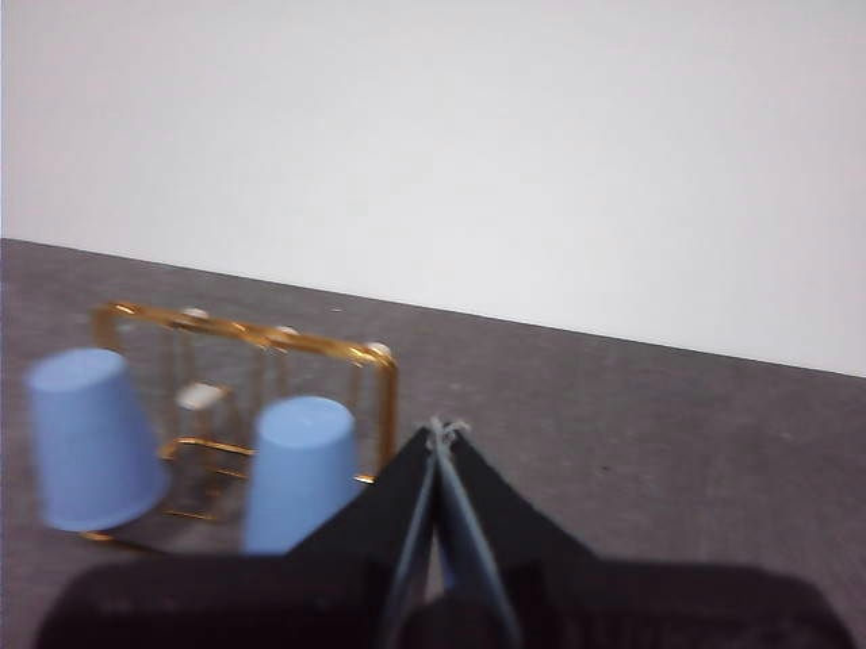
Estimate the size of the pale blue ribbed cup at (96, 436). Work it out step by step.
True size ~ 12.4 cm
Opposite edges: (84, 349), (109, 527)
Size in the image = sqrt((109 - 84)**2 + (527 - 349)**2) = 180 px
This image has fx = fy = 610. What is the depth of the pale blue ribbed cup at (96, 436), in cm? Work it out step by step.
Distance from the camera = focal length * true size / size in the image = 610 * 12.4 / 180 = 42.0 cm
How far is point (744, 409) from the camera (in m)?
0.686
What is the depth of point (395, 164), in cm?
78.1
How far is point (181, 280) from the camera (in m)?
0.880
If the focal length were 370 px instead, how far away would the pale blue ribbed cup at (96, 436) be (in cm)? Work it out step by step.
Distance from the camera = focal length * true size / size in the image = 370 * 12.4 / 180 = 25.5 cm
